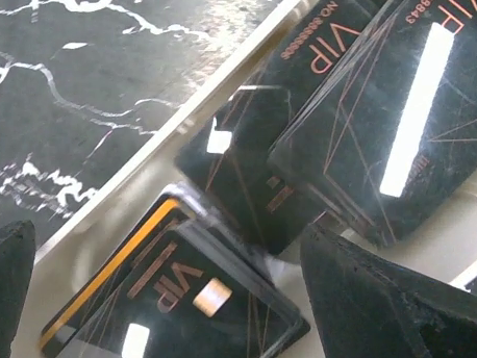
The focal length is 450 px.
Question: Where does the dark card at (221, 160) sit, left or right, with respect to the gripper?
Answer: Right, no doubt.

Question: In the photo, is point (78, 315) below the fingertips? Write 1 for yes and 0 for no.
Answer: 1.

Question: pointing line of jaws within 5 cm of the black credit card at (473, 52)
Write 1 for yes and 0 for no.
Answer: 0

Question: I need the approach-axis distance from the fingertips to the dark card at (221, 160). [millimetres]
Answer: Something like 30 mm.

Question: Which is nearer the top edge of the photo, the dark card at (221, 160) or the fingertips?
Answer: The dark card at (221, 160) is nearer the top of the photo than the fingertips.

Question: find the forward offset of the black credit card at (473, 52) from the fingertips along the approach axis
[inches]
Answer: Still 1.6 in.

